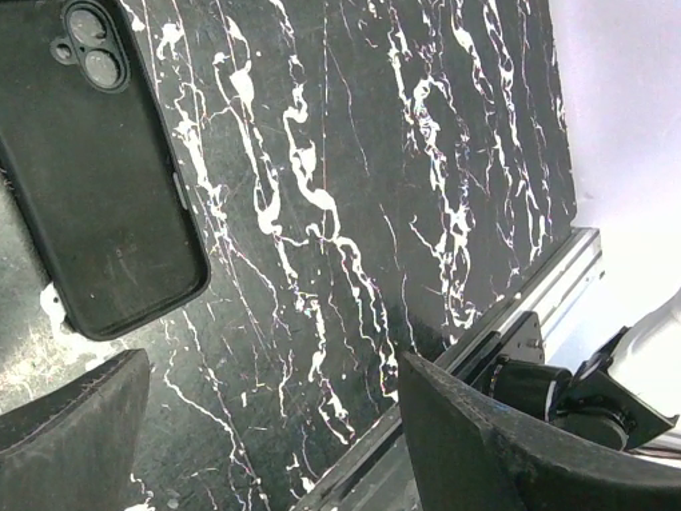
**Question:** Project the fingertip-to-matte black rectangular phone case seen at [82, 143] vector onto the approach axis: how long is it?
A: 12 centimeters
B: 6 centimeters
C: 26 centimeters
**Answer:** A: 12 centimeters

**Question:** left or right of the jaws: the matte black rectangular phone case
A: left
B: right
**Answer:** A: left

